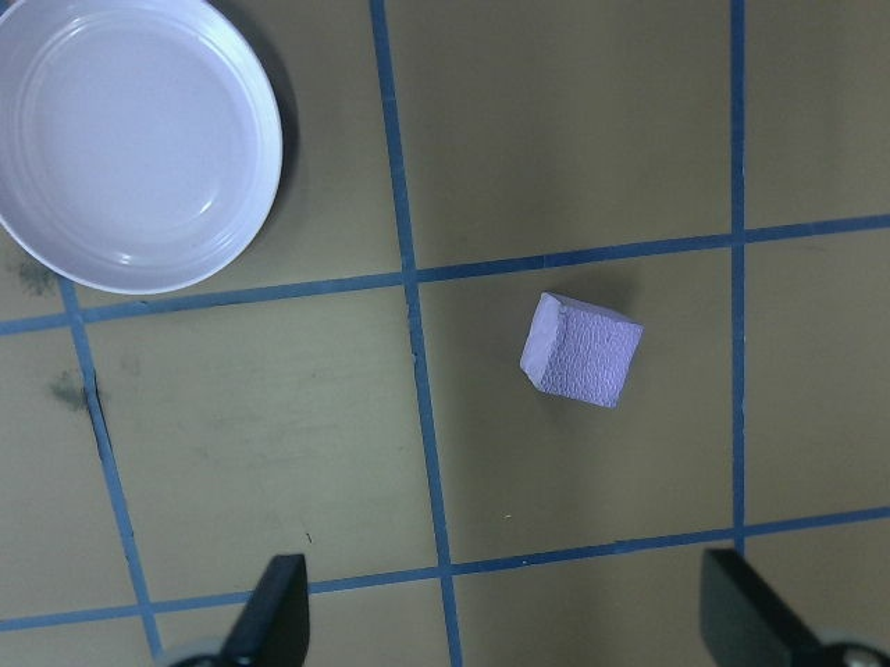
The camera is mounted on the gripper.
How far should the jaws open to grab the light purple block at (579, 350)?
Answer: 7.4cm
Find the depth of the light purple block at (579, 350).
Answer: 41.6cm
